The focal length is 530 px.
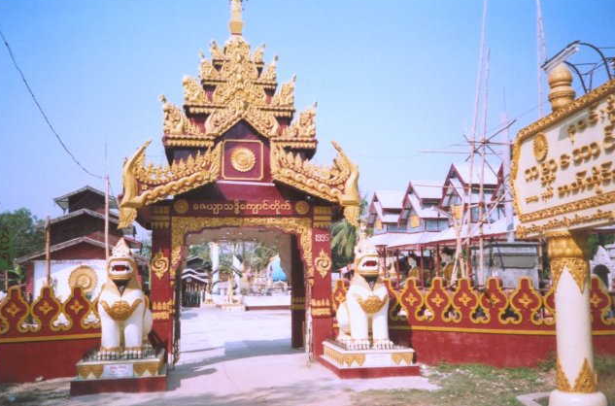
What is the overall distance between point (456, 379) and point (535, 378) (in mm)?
1477

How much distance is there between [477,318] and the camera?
11.1 meters

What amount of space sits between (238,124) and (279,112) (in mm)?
1498

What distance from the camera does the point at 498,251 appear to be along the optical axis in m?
15.9

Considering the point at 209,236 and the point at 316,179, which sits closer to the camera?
the point at 316,179

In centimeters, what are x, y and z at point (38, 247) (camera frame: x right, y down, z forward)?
(-2462, 404, 4867)

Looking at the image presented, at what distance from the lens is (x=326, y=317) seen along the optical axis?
39.0 feet

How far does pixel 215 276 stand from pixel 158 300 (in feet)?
131

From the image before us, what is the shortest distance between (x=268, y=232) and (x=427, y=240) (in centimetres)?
1266

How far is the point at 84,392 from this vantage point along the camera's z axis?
903cm

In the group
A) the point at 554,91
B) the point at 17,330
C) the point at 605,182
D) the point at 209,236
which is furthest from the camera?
the point at 209,236

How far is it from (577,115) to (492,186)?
2966cm

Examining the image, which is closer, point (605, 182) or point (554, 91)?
point (605, 182)

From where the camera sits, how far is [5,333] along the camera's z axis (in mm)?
10210

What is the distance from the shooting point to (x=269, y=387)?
31.5ft

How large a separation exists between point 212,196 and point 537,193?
24.3ft

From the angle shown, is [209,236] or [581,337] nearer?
[581,337]

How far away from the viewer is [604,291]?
10208mm

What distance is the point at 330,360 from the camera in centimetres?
1086

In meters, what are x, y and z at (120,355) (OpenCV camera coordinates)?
(-3.33, 2.71, 9.49)

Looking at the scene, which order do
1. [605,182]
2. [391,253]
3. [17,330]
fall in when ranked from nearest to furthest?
[605,182] < [17,330] < [391,253]

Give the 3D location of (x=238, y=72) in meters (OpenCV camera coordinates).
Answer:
(-1.68, -3.18, 12.93)

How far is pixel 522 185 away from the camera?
6087 millimetres
